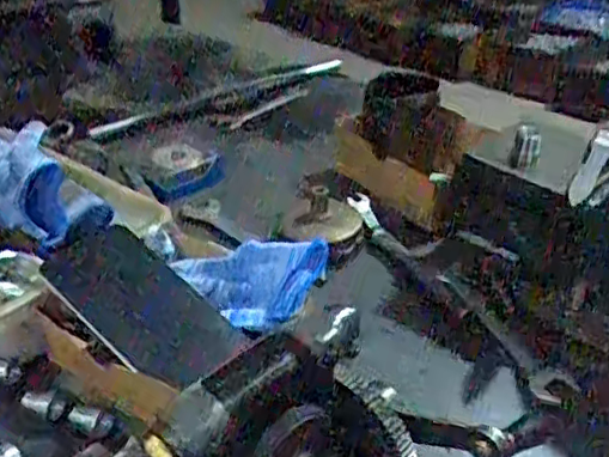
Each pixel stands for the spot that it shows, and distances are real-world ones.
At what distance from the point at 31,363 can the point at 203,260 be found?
0.14m

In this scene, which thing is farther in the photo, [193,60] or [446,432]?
[193,60]

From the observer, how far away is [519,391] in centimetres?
50.5

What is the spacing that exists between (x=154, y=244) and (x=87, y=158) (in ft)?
0.85

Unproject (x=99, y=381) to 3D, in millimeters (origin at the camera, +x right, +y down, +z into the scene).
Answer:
(-134, 100, 479)

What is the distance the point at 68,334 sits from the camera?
489 millimetres

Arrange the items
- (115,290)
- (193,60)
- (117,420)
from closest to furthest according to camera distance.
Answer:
(117,420), (115,290), (193,60)

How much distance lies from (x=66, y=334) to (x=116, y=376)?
0.155 feet

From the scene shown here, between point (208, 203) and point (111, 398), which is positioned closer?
point (111, 398)

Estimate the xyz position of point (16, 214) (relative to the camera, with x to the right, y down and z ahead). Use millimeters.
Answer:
(-221, -11, 560)

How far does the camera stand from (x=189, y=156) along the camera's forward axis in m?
0.76

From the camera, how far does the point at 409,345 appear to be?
0.55 metres

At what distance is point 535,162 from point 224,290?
253 millimetres

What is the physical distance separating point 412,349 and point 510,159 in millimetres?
157

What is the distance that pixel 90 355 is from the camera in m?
0.48

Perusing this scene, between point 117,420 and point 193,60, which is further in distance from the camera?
point 193,60

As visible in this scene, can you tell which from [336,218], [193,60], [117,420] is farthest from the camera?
[193,60]

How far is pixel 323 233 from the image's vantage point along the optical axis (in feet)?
2.18

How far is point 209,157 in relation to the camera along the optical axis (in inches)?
30.45

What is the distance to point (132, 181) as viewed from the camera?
0.76 m

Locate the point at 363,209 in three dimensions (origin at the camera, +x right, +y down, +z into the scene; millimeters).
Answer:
(55, -17, 678)

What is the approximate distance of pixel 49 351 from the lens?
494mm

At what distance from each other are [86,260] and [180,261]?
7.1 cm
